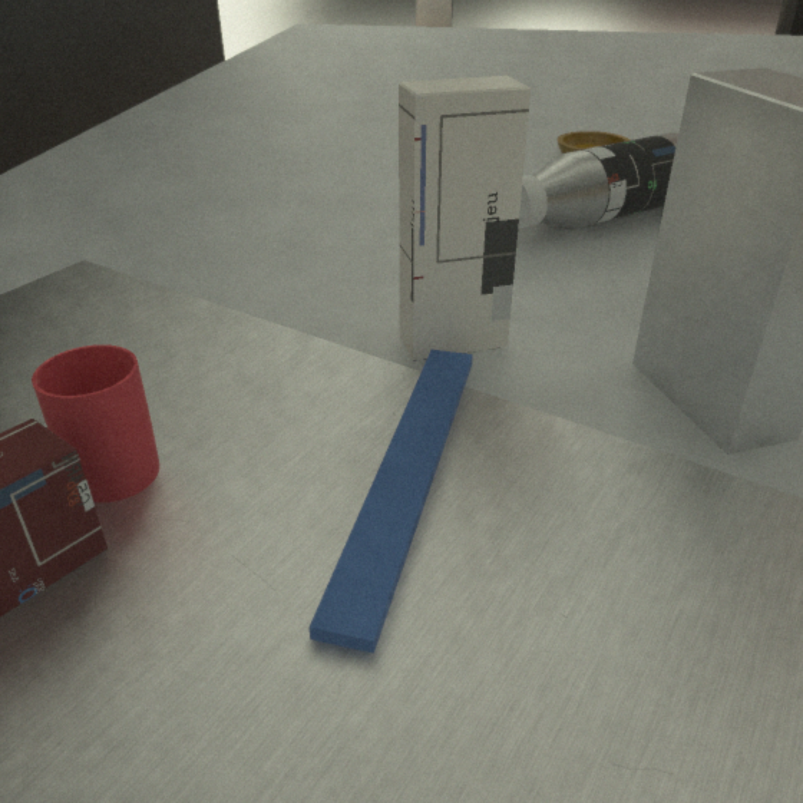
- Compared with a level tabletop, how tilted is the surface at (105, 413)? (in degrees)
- 90°
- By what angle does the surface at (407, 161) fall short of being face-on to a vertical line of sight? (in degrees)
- 90°
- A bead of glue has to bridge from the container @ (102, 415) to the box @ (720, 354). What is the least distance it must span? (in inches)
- 8.3 inches
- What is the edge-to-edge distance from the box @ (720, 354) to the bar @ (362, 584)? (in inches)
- 2.9 inches
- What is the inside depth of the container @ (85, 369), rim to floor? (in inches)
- 1.7 inches
